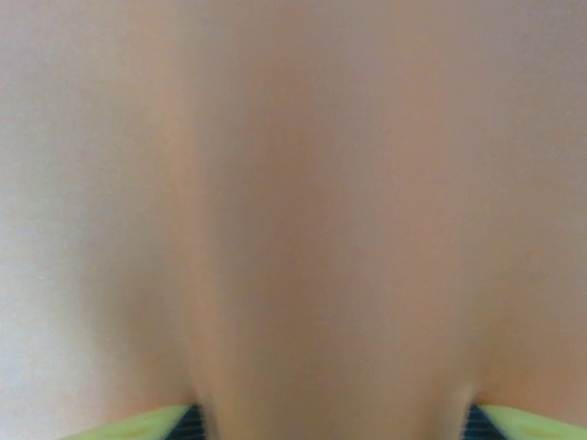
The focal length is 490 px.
How far is point column 215, row 385 from me, looking through this camera (cm)? Roughly is fine. Return JSON. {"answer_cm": 8}
How far is point column 290, row 237 from me, looking through this camera (cm)? Roughly is fine. Return JSON. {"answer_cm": 7}
How far is point column 75, row 122 from me, looking through this camera (cm)? Roughly is fine. Return JSON. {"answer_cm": 7}
How far is point column 139, row 64 from me, looking through this camera (cm)? Roughly is fine. Return JSON. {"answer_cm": 7}
How far is point column 424, row 94 from me, looking through this camera (cm)? Roughly is fine. Return JSON. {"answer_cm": 6}
How far is point column 47, row 414 from me, looking through this camera (cm)? Roughly is fine. Return JSON. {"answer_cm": 9}
Looking at this photo, what's the depth of point column 474, row 73 (cm)? Roughly is fine. Return JSON. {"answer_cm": 6}
How far does point column 424, row 94 sit from point column 215, row 385 (cm)? Roughly is fine. Return JSON. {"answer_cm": 6}
